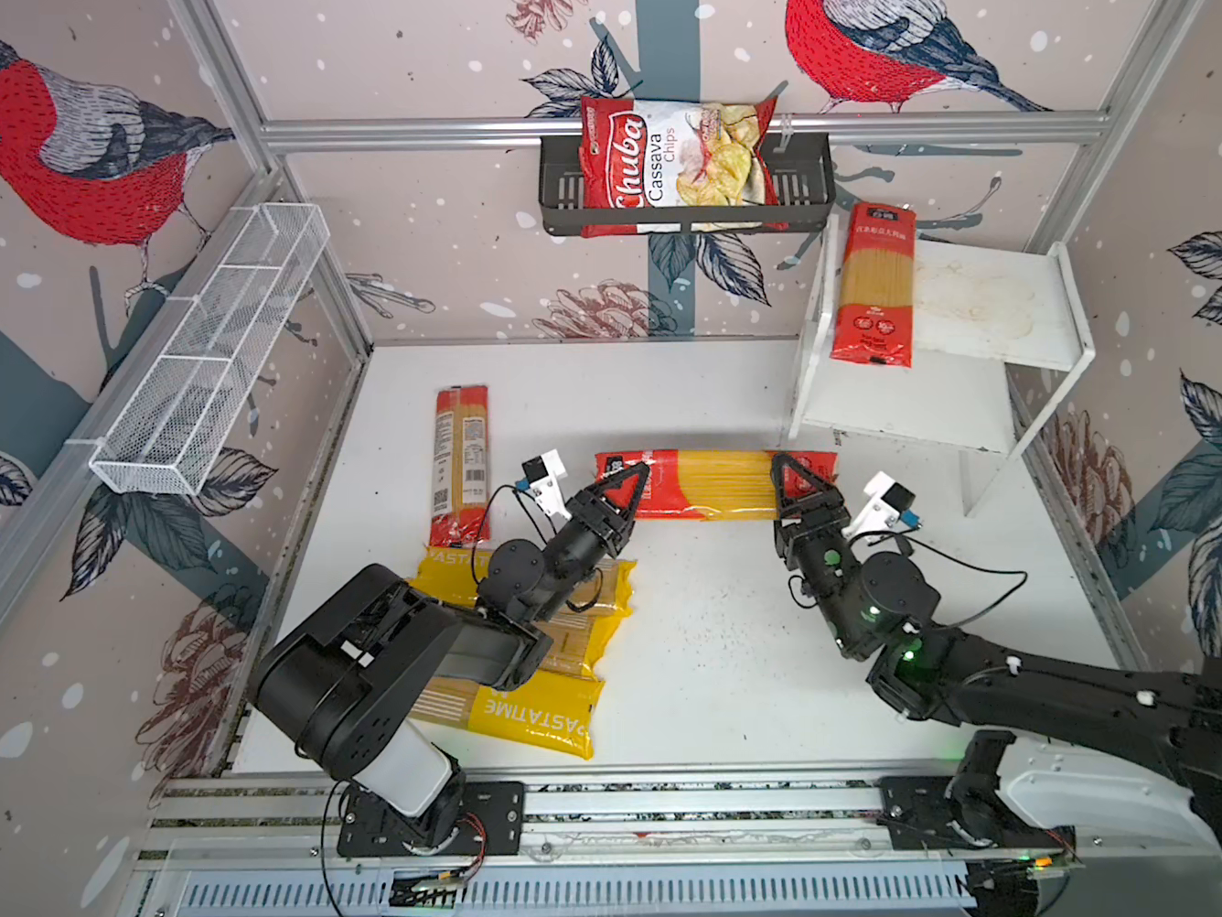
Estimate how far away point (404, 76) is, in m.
0.914
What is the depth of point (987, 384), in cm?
95.1
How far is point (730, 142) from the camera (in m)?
0.862
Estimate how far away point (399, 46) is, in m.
0.876
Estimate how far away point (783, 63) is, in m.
0.912
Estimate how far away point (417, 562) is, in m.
0.942
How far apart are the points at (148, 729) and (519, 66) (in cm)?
92.8
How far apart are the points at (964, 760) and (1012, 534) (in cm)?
41.1
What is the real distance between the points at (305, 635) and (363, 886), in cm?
42.4
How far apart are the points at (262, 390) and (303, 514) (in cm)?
21.3
